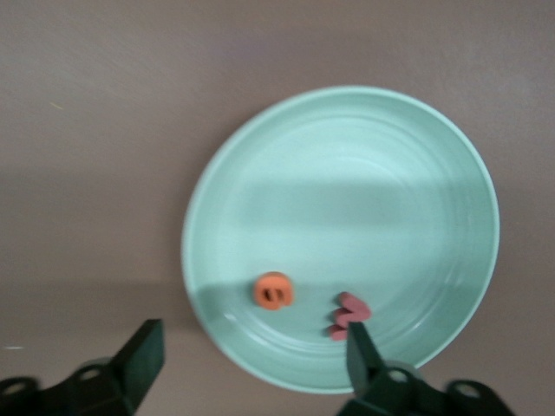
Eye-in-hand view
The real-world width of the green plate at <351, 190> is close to 19.6 cm.
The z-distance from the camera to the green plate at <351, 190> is 21.7 cm.
